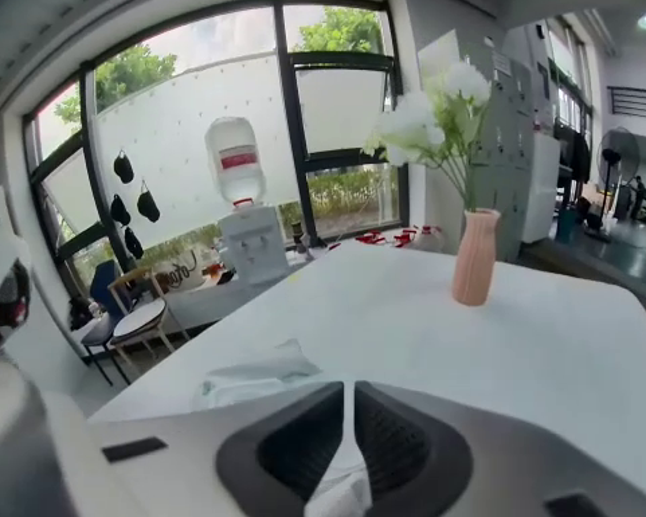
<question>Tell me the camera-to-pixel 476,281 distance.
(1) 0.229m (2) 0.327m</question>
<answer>1</answer>
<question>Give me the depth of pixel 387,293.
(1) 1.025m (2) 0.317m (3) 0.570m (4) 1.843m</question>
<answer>2</answer>
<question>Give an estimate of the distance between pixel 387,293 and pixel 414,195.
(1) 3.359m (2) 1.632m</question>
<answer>2</answer>
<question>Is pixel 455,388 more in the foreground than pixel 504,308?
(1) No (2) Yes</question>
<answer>2</answer>
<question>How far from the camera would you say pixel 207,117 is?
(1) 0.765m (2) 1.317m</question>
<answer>2</answer>
